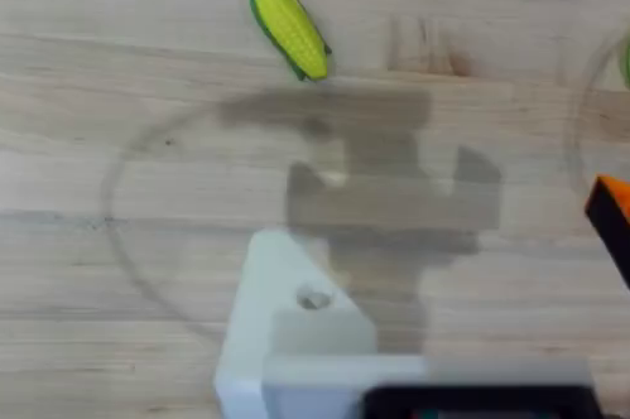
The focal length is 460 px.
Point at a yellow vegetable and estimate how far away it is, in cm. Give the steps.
Position in the image: (287, 24)
Opposite edges: (269, 38), (306, 10)
Apparent size = √((306 − 269)² + (38 − 10)²) = 46 px
Physical size ≈ 3.8 cm
Distance from the camera = focal length × physical size ÷ apparent size = 460 × 3.8 ÷ 46 = 38.0 cm
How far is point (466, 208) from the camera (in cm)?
42.1
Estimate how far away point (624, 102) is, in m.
0.439
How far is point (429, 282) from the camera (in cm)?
41.8
